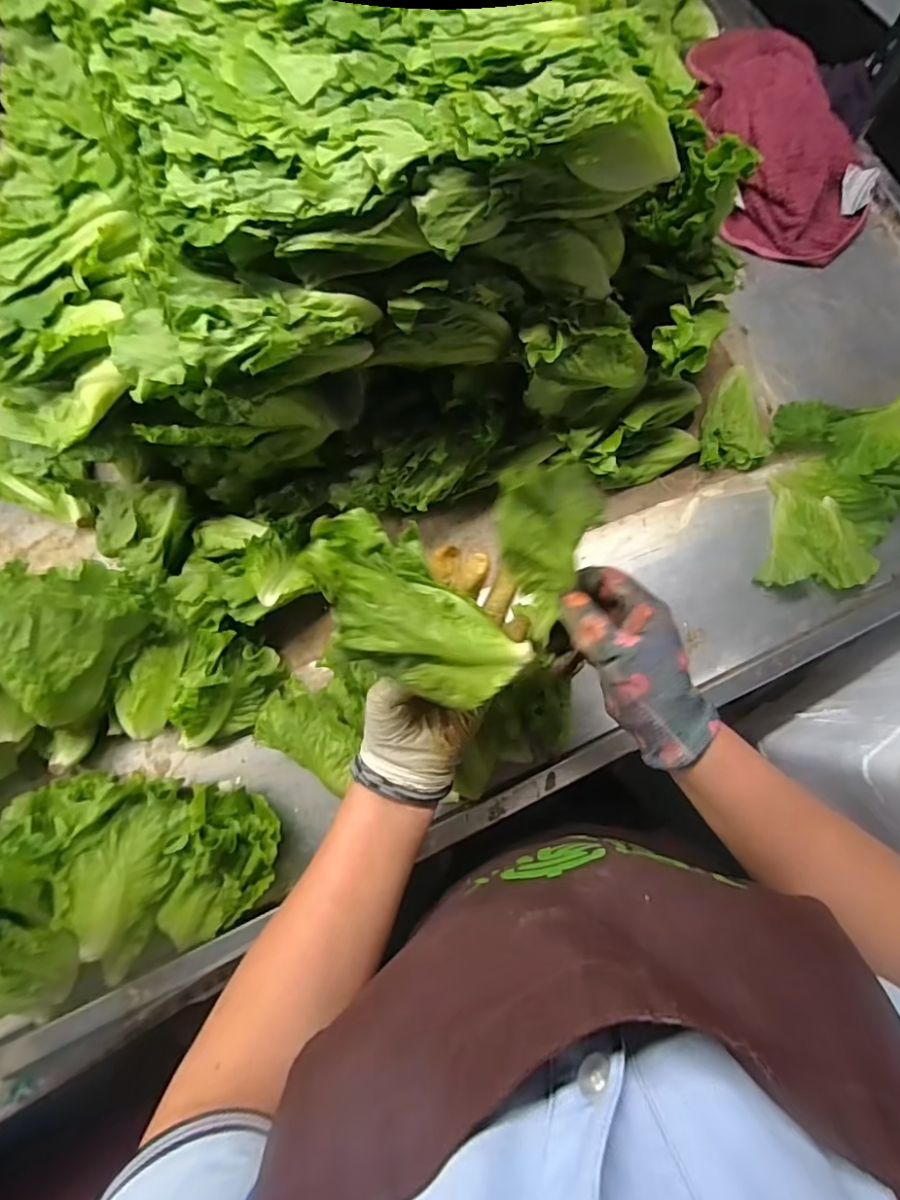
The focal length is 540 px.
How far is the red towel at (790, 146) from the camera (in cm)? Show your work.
Edges: (757, 28), (807, 267)
Physical size ≈ 28.2 cm
Size in pixels = √((807 - 757)² + (267 - 28)²) = 244 px
Depth = focal length × physical size / size in pixels = 540 × 28.2 / 244 = 62.4 cm
